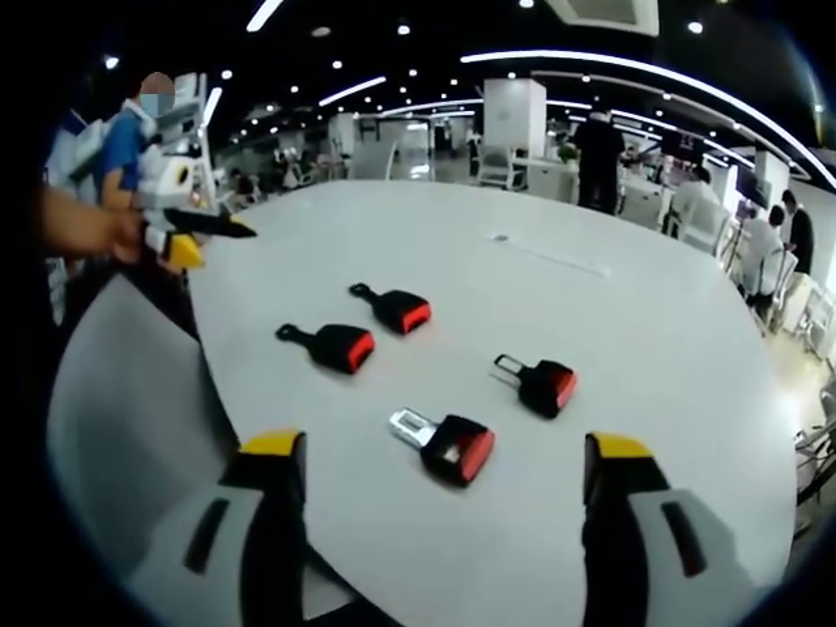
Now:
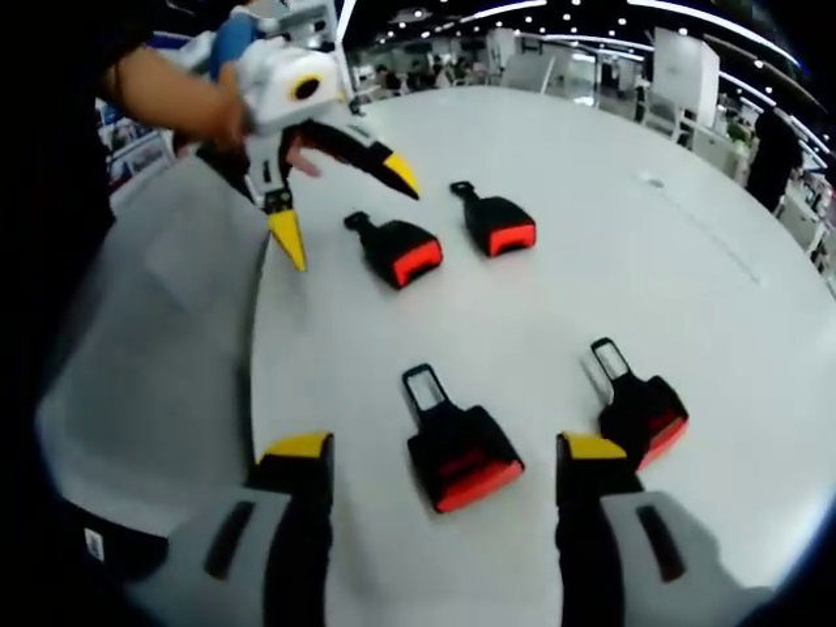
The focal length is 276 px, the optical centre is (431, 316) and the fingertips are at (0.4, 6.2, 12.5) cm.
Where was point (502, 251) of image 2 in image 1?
[412, 327]
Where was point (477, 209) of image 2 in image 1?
[381, 303]
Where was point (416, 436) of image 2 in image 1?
[423, 447]
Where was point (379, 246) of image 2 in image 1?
[324, 347]
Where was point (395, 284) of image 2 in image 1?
[349, 371]
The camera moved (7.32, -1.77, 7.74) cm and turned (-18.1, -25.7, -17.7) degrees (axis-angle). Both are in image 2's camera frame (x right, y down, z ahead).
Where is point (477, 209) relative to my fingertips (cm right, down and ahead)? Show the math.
In image 1: (381, 303)
Lens distortion: small
Without the rotation = (381, 303) rotated by (18.1, 25.7, 17.7) degrees = (529, 214)
Shift in x = 529 - 477 = 52 px
Pixels from centre = 529 - 431 = 98 px
Depth = (focal length * move right - pixels from centre * move ahead) / shift = (276 * 7.32 - 98 * 7.74) / 52 = (2020.32 - 758.52) / 52 = 1261.8 / 52 = 24.3 cm
Right of the camera ~ 4.3 cm
Down from the camera ~ -10.0 cm
From the fingertips = (right, down, depth) - fingertips = (4.3, -10.0, 24.3) - (0.4, 6.2, 12.5) = (3.9, -16.2, 11.8) cm
Is that point where the fingertips would close? no
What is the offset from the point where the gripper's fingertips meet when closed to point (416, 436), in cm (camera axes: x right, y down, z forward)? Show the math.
In image 1: (423, 447)
Lens distortion: small
Without the rotation = (423, 447) rotated by (18.1, 25.7, 17.7) degrees = (521, 367)
Shift in x = 521 - 416 = 105 px
Pixels from centre = 521 - 431 = 90 px
Depth = (focal length * move right - pixels from centre * move ahead) / shift = (276 * 7.32 - 90 * 7.74) / 105 = (2020.32 - 696.6) / 105 = 1323.72 / 105 = 12.6 cm
Right of the camera ~ -0.8 cm
Down from the camera ~ 5.9 cm
From the fingertips = (right, down, depth) - fingertips = (-0.8, 5.9, 12.6) - (0.4, 6.2, 12.5) = (-1.2, -0.3, 0.1) cm
Is that point where the fingertips would close? yes
